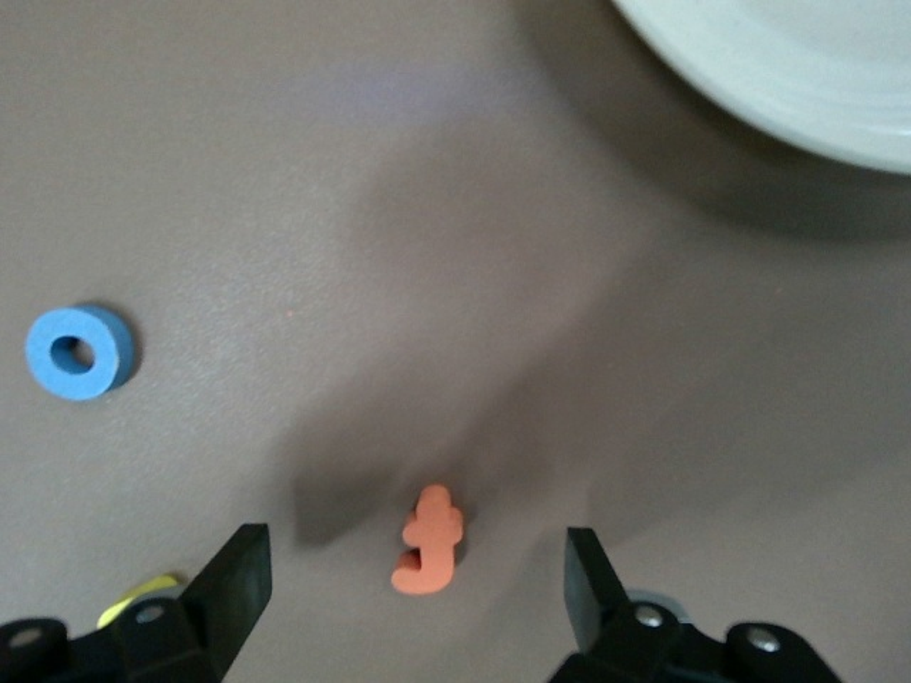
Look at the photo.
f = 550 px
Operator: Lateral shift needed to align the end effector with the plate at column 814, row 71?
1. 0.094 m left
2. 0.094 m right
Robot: 2. 0.094 m right
